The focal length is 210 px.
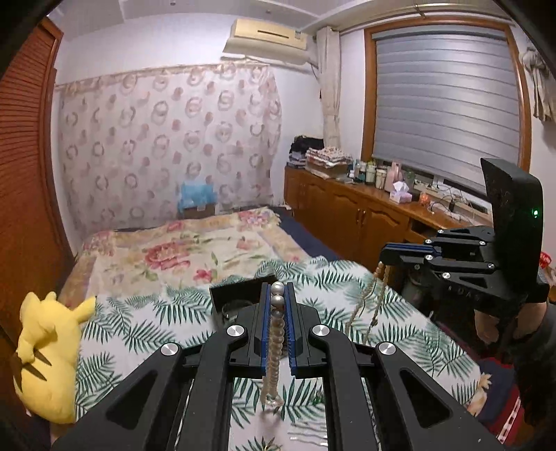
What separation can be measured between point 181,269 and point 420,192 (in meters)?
1.703

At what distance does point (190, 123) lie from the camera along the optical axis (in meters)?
1.686

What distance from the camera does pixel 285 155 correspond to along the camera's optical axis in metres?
2.279

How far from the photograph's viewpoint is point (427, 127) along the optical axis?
123.6 cm

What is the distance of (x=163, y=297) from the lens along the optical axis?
686 millimetres

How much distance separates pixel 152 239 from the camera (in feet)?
3.840

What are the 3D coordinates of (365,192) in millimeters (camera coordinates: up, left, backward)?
(325, -646, -1471)

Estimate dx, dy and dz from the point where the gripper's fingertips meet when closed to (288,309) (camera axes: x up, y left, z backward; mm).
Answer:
(0, -5, 32)

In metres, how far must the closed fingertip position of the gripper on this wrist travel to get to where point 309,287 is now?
0.352

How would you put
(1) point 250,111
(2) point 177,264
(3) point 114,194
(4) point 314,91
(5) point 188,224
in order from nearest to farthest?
(2) point 177,264
(5) point 188,224
(3) point 114,194
(1) point 250,111
(4) point 314,91

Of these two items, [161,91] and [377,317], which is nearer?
[377,317]

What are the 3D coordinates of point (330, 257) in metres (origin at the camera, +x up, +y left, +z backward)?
(-0.113, -0.281, -1.120)

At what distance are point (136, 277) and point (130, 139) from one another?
138.8cm

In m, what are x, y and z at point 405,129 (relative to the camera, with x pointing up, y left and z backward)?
(0.919, -1.097, -1.426)

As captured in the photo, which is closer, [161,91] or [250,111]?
[161,91]

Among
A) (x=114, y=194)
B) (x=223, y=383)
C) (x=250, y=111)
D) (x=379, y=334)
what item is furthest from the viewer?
(x=250, y=111)

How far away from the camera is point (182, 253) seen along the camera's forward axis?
1077mm

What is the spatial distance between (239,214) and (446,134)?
173.2 centimetres

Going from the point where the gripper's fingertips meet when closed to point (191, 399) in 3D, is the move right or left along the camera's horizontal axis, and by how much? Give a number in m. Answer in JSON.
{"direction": "left", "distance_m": 0.024}

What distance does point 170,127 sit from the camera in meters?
1.607

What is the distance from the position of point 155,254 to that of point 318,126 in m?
2.146

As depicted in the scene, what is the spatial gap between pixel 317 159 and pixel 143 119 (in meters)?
1.655

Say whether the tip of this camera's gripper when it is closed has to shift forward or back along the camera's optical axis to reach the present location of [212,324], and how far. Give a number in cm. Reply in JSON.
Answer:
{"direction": "forward", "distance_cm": 22.5}

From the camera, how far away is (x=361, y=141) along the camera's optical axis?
181.6 cm

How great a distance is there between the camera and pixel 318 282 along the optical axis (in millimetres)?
483

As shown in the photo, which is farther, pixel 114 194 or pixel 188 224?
pixel 114 194

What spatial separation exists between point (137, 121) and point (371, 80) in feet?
7.203
